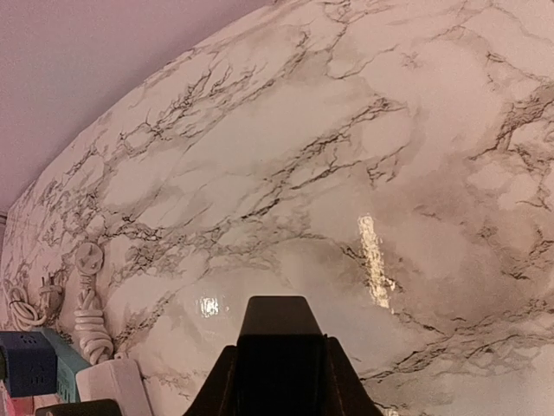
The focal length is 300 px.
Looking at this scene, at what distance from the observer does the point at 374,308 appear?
14.7 centimetres

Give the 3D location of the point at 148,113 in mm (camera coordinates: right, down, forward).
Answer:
(-138, -105, 311)

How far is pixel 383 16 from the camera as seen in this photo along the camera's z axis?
0.193 meters

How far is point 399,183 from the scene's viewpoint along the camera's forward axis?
0.521 feet

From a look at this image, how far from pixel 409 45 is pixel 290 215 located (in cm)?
14.9

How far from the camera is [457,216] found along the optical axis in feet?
0.451

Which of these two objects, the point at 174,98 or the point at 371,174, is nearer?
the point at 371,174

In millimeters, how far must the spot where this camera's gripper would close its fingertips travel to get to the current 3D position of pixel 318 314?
73

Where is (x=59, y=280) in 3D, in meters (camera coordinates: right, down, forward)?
(-0.289, 0.102, 0.332)

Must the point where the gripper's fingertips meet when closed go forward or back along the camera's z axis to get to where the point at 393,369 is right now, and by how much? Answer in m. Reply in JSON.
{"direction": "forward", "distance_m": 0.038}

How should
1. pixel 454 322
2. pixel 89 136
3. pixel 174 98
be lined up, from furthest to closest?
pixel 89 136 → pixel 174 98 → pixel 454 322

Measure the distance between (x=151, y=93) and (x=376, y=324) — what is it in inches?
13.10

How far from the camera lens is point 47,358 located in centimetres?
23.0

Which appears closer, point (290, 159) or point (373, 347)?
point (373, 347)

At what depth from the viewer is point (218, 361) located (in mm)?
79

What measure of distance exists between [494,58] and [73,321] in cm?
47.9

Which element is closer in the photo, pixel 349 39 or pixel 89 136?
pixel 349 39

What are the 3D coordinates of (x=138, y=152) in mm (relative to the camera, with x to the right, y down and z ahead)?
(-141, -57, 297)

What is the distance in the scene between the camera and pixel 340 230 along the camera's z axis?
0.554 ft

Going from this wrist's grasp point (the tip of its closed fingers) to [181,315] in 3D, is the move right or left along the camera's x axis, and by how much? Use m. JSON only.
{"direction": "left", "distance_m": 0.068}

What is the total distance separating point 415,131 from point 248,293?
5.71 inches

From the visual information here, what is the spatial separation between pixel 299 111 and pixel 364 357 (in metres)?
0.165

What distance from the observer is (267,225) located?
19.4 centimetres

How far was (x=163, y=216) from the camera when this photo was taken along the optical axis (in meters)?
0.248

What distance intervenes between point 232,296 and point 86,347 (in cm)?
15.7

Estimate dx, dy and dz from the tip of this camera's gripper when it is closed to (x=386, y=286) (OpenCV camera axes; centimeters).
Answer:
(6.1, -0.9, 5.4)

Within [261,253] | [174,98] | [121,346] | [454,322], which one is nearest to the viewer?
[454,322]
